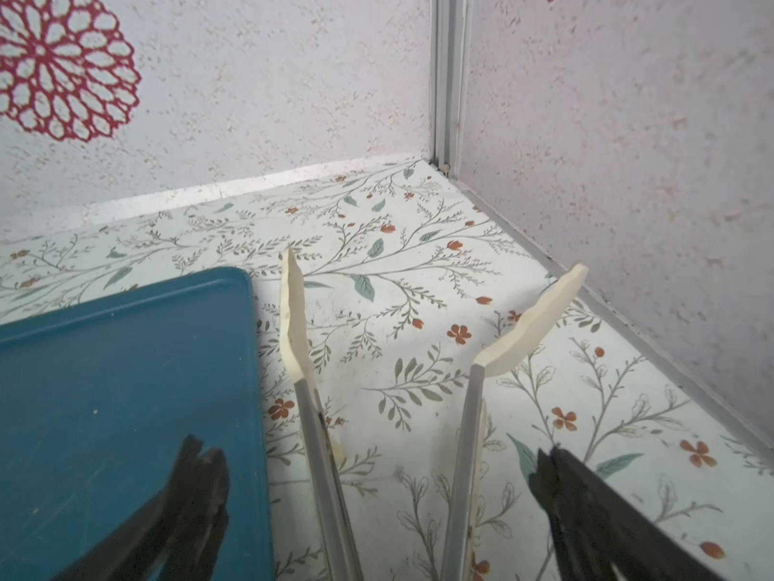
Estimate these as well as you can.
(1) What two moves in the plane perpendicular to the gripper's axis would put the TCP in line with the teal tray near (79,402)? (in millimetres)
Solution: left: 195 mm, then down: 68 mm
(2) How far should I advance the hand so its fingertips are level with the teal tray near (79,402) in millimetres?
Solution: 91 mm
